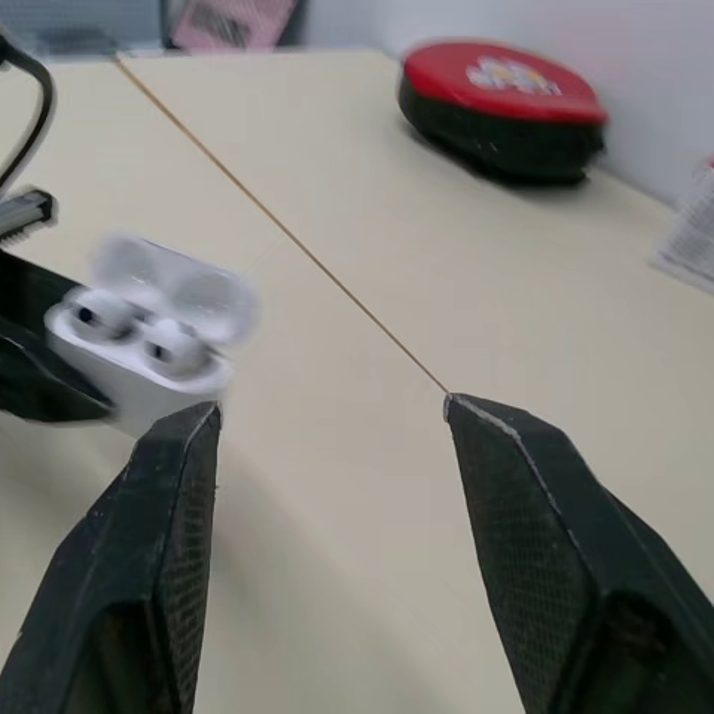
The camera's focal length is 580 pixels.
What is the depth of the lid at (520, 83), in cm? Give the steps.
Real size ≈ 18.8 cm
Edges: (405, 59), (599, 100)
Size in pixels = sqrt((599 - 405)^2 + (100 - 59)^2) = 198 px
Distance = focal length * real size / size in pixels = 580 * 18.8 / 198 = 55.1 cm
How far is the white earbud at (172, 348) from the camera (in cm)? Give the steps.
Real size ≈ 1.7 cm
Edges: (150, 326), (195, 372)
Size in pixels = sqrt((195 - 150)^2 + (372 - 326)^2) = 64 px
Distance = focal length * real size / size in pixels = 580 * 1.7 / 64 = 15.4 cm
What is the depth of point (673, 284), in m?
0.471
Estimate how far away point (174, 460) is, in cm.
7.4
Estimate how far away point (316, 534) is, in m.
0.243
